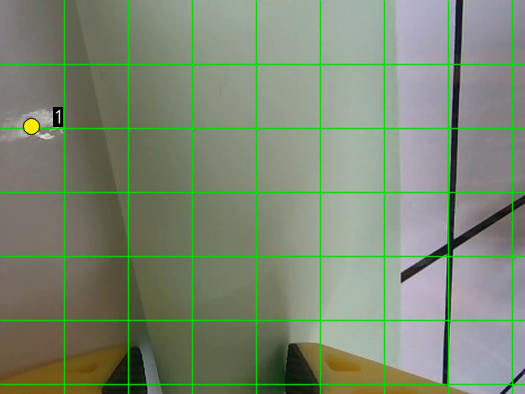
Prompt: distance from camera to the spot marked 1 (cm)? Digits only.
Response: 7.2

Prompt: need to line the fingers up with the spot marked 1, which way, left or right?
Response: left

